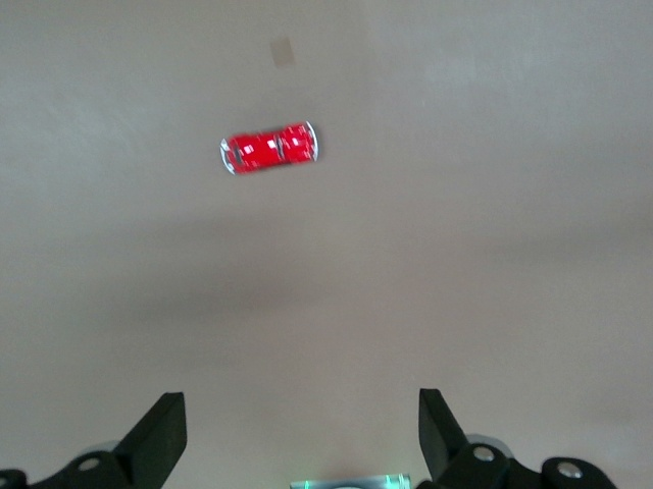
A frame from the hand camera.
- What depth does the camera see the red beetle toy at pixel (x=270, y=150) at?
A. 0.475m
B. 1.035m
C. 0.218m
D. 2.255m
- A.
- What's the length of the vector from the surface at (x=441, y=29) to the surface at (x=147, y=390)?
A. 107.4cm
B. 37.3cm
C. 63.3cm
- C.
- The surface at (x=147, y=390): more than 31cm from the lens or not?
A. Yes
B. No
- A.
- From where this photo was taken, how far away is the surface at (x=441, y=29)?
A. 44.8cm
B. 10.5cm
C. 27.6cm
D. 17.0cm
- A.
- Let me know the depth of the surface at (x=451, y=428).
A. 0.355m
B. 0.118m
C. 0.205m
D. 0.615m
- B.
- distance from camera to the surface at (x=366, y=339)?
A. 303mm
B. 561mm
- B.
